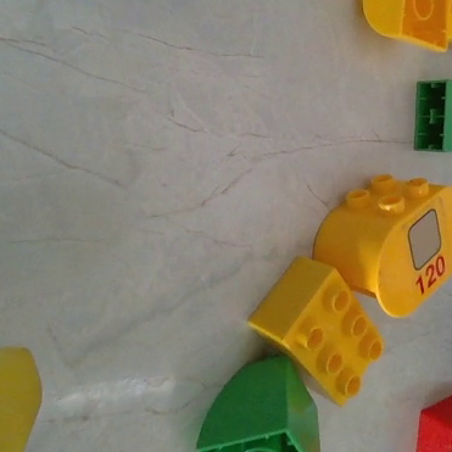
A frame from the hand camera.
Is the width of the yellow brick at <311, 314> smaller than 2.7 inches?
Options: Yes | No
Yes
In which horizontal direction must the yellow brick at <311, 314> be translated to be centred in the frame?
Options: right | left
left
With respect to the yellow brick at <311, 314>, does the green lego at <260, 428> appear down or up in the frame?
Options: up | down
down
